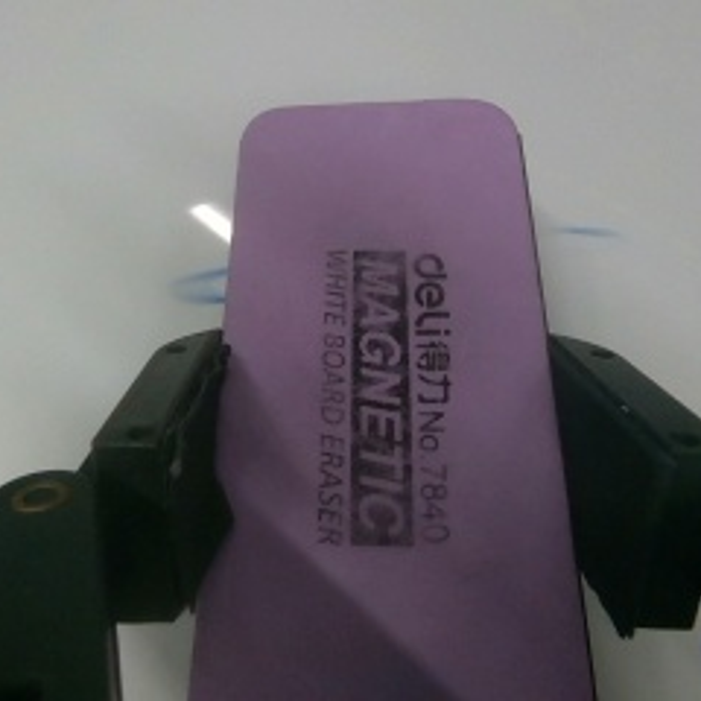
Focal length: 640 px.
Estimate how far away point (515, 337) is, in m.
0.085
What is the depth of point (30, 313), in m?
0.135
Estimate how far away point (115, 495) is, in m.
0.068
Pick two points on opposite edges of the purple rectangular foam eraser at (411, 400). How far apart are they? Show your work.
Real size ≈ 4.3 cm
Endpoints: (223, 400), (550, 400)
Size in pixels = 550 - 223 = 327 px
